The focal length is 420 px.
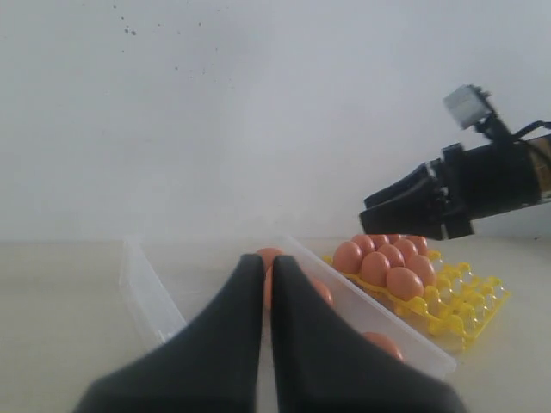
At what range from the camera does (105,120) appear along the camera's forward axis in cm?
58.8

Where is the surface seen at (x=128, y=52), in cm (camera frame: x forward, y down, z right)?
(56.7, -17.9, -19.3)

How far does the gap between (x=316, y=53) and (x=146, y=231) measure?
14.94 inches

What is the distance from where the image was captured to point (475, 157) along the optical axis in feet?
1.247

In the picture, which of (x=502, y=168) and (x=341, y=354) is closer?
(x=341, y=354)

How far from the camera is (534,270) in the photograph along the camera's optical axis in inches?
32.53

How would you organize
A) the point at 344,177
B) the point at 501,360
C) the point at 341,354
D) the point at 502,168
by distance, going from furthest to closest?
the point at 344,177
the point at 501,360
the point at 502,168
the point at 341,354

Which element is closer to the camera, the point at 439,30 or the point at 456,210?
the point at 456,210

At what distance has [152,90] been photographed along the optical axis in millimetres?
593

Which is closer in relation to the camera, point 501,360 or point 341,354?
point 341,354

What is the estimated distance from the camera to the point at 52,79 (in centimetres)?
55.2

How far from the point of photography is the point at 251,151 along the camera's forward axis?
672 mm

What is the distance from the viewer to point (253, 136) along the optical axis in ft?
2.179

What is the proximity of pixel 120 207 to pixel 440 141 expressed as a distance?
56.9 cm

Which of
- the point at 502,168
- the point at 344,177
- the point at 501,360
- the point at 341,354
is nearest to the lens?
the point at 341,354

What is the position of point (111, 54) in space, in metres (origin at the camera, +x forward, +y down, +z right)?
(0.562, -0.175, -0.213)

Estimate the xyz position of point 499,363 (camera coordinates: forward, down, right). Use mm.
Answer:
(520, 214, 274)

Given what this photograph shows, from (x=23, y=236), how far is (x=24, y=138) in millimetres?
144

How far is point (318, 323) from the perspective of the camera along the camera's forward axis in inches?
3.01

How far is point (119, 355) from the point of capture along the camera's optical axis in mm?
432

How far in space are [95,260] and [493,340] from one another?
0.553 metres

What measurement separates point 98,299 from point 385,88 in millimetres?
534

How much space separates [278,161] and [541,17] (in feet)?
1.753
